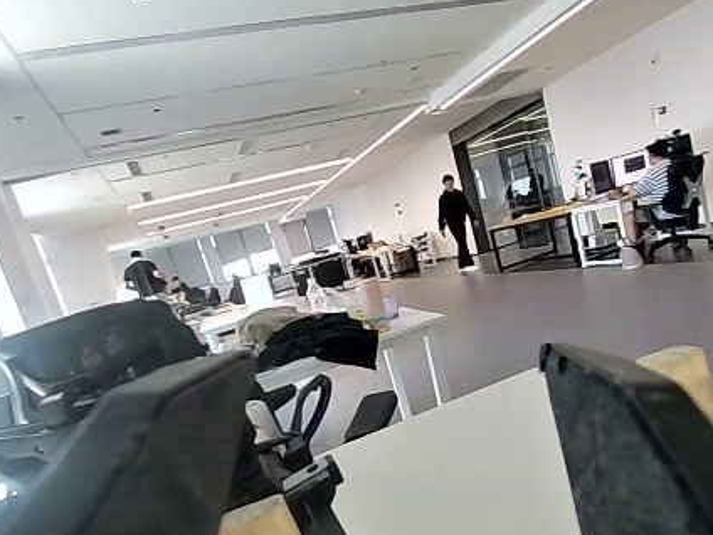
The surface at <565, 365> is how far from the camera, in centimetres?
8.5

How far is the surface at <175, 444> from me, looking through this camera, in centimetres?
7.5

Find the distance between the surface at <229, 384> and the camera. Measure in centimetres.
9.0

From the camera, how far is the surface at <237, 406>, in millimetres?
92

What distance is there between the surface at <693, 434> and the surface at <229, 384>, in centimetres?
7.1

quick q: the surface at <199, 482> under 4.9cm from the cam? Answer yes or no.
No.

